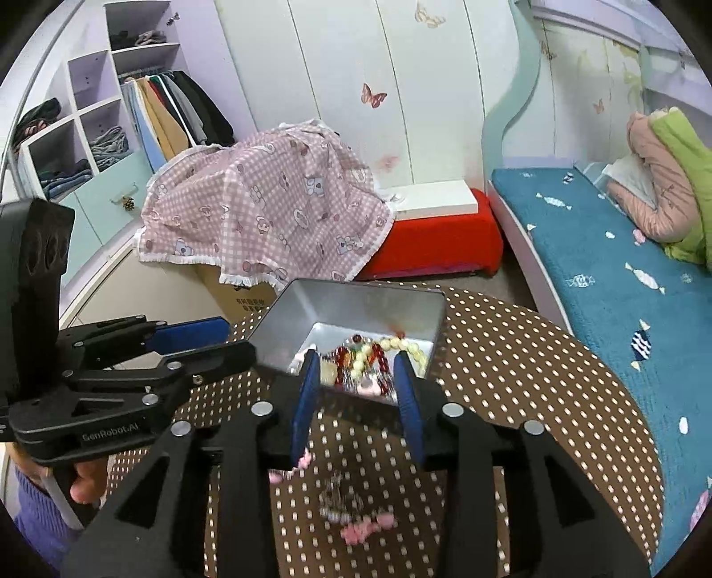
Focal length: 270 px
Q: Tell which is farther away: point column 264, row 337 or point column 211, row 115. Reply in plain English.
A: Point column 211, row 115 is further away.
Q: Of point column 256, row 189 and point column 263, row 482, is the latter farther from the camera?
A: No
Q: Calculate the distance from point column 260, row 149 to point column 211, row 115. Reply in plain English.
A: That's roughly 24 inches.
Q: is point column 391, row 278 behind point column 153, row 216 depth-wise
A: Yes
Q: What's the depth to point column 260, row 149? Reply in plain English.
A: Somewhere near 29 inches.
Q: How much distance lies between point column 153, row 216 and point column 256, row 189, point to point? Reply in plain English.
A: Around 18 inches, point to point.
